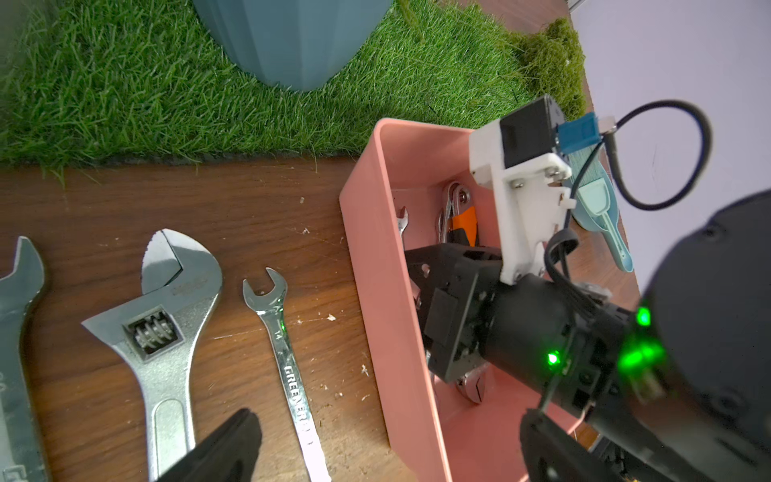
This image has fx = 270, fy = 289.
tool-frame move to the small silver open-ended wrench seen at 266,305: 8.4 cm left, 2.8 cm down, 9.3 cm forward
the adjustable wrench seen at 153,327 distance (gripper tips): 14.6 cm
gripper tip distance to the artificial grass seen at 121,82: 22.3 cm
